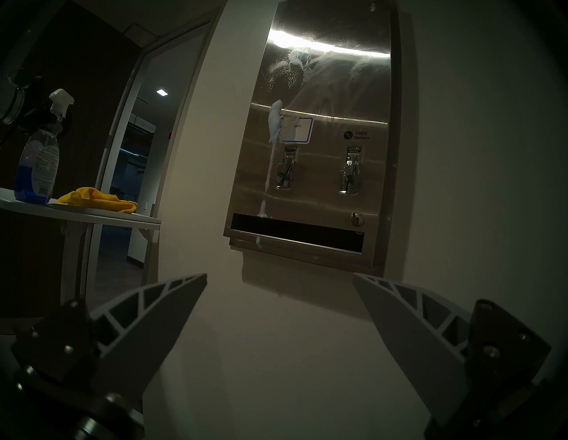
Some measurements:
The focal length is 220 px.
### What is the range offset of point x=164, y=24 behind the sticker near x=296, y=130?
Point x=164, y=24 sits 38.1 in further back.

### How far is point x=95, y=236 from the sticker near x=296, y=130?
Just about 74.9 in.

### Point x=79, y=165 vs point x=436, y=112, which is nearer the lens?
Closer: point x=436, y=112

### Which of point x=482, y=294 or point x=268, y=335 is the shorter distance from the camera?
Point x=482, y=294 is in front.

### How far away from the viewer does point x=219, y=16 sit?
The camera is 31.7 in from point x=219, y=16.

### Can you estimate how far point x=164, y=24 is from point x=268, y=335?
Close to 88.2 in.

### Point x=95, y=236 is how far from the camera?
60.4 in or so.

